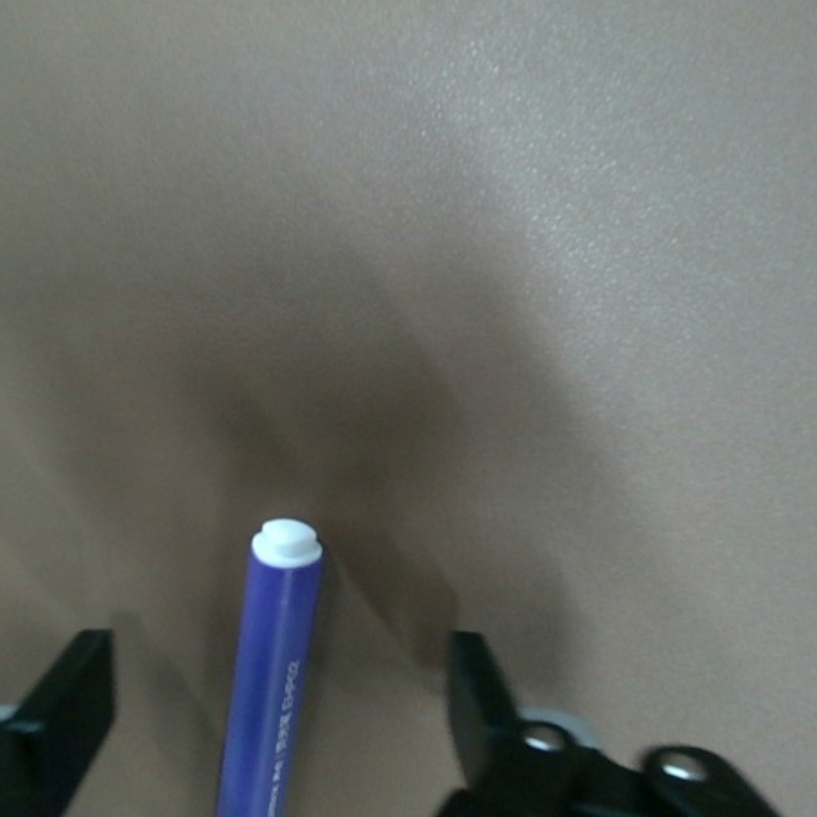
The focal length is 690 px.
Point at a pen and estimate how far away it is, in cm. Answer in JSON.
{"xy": [277, 666], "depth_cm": 14.9}
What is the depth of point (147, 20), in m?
0.133
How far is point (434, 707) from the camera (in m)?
0.153
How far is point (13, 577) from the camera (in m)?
0.162
